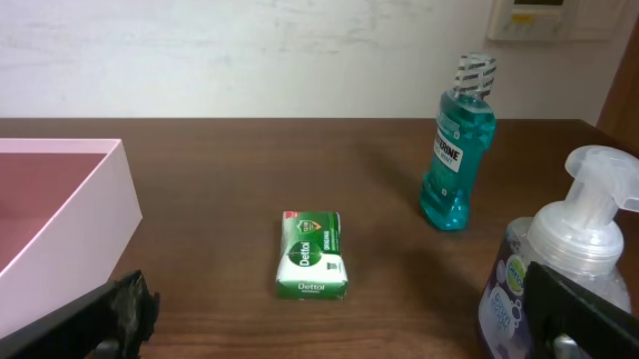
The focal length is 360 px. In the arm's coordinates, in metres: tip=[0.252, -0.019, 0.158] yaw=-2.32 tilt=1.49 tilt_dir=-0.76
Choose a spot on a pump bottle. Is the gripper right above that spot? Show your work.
Pump bottle: pixel (571, 240)
Where the gripper would land: below the image
Offset right in the image ≈ 0.136 m
Offset up in the image ≈ 0.081 m
Image right, in the arm's axes = (cos(yaw), sin(yaw)) = (cos(-2.32), sin(-2.32)) = (-0.681, -0.732)
Image up, in the arm's axes = (-sin(yaw), cos(yaw)) = (0.732, -0.681)
Move = offset right × image right + offset up × image up = 0.136 × (-0.681, -0.732) + 0.081 × (0.732, -0.681) = (-0.033, -0.155) m
New position = tip + move = (0.252, -0.019) + (-0.033, -0.155) = (0.219, -0.174) m
Distance to move = √((-0.033)² + (-0.155)²) = 0.158 m
Lined up (within 0.02 m)? 0.158 ≥ 0.02, so no
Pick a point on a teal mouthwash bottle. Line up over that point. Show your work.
Teal mouthwash bottle: pixel (464, 118)
Where the gripper would land: below the image
Offset right in the image ≈ 0.131 m
Offset up in the image ≈ 0.241 m
Image right, in the arm's axes = (cos(yaw), sin(yaw)) = (cos(-2.32), sin(-2.32)) = (-0.681, -0.732)
Image up, in the arm's axes = (-sin(yaw), cos(yaw)) = (0.732, -0.681)
Move = offset right × image right + offset up × image up = 0.131 × (-0.681, -0.732) + 0.241 × (0.732, -0.681) = (0.087, -0.260) m
New position = tip + move = (0.252, -0.019) + (0.087, -0.260) = (0.339, -0.279) m
Distance to move = √(0.087² + (-0.260)²) = 0.274 m
Lined up to begin with (within 0.02 m)? 0.274 ≥ 0.02, so no
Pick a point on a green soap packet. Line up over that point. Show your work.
Green soap packet: pixel (311, 277)
Where the gripper would land: below the image
Offset right in the image ≈ -0.004 m
Offset up in the image ≈ 0.138 m
Image right, in the arm's axes = (cos(yaw), sin(yaw)) = (cos(-2.32), sin(-2.32)) = (-0.681, -0.732)
Image up, in the arm's axes = (-sin(yaw), cos(yaw)) = (0.732, -0.681)
Move = offset right × image right + offset up × image up = -0.004 × (-0.681, -0.732) + 0.138 × (0.732, -0.681) = (0.104, -0.091) m
New position = tip + move = (0.252, -0.019) + (0.104, -0.091) = (0.356, -0.110) m
Distance to move = √(0.104² + (-0.091)²) = 0.138 m
Lined up to begin with (within 0.02 m)? 0.138 ≥ 0.02, so no
